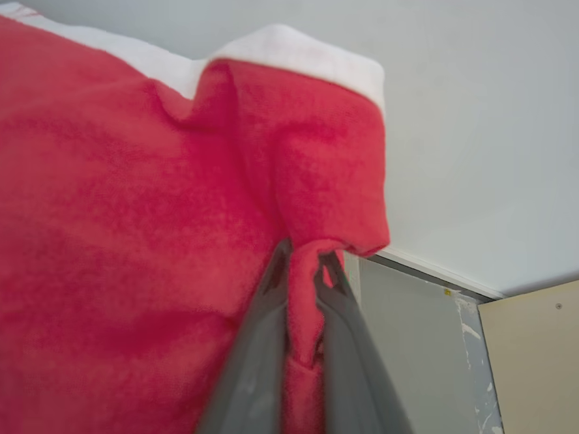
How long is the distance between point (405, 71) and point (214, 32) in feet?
0.666

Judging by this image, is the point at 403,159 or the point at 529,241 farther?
the point at 529,241

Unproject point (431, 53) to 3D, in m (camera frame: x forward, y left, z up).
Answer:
(0.331, -0.148, 0.170)

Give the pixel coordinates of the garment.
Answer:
(93, 206)

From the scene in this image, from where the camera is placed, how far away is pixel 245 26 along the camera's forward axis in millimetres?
335

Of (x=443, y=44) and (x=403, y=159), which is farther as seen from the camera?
(x=403, y=159)

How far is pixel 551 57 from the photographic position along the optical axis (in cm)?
31.4

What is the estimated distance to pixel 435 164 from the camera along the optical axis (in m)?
0.438

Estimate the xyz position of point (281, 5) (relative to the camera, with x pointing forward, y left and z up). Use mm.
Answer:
(316, 7, 200)

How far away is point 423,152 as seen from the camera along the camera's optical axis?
0.426m

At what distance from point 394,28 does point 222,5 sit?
16.8 cm

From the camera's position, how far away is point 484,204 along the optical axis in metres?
0.488

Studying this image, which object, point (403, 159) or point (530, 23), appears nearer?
point (530, 23)

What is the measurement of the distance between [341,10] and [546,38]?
0.206 m

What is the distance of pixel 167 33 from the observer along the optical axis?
1.142ft

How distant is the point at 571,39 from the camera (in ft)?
0.983

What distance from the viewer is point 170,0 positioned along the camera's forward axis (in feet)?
1.066

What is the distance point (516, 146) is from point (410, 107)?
0.523ft
